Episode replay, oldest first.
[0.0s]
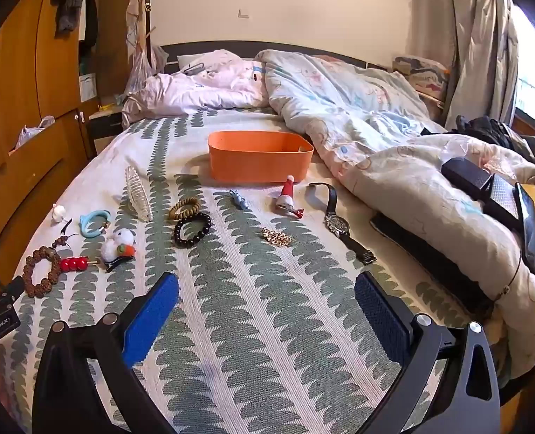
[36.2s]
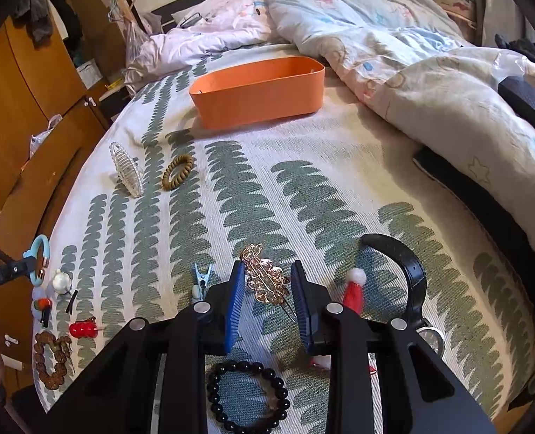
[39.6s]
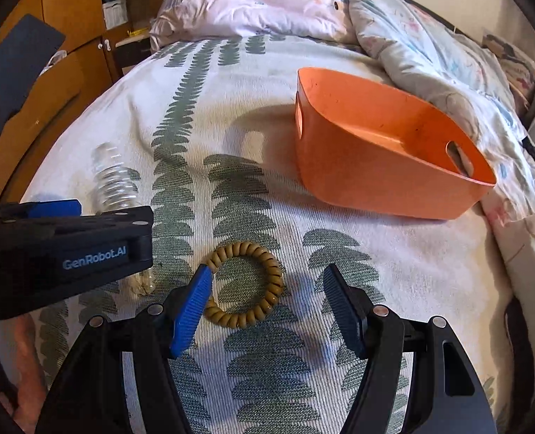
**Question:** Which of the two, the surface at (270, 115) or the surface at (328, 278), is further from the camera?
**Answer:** The surface at (270, 115)

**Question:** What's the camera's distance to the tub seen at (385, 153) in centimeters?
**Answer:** Approximately 10.2 centimeters

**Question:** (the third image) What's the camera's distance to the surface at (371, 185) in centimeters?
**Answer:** Approximately 12.9 centimeters

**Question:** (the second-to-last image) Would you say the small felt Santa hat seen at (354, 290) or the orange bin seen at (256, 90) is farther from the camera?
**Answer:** The orange bin

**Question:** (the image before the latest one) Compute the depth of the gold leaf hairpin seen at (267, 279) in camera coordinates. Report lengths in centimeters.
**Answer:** Approximately 13.4 centimeters

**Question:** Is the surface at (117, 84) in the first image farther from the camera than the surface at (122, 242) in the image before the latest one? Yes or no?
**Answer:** Yes

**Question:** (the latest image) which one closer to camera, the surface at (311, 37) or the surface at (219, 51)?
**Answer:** The surface at (219, 51)

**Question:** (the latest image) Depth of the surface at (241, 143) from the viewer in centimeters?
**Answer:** Approximately 20.7 centimeters

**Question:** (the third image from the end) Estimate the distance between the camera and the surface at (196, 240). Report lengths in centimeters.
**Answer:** Approximately 28.0 centimeters

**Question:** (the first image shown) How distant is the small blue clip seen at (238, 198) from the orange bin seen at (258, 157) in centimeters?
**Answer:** Approximately 8.2 centimeters

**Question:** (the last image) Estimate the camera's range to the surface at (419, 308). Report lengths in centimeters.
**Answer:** Approximately 12.1 centimeters

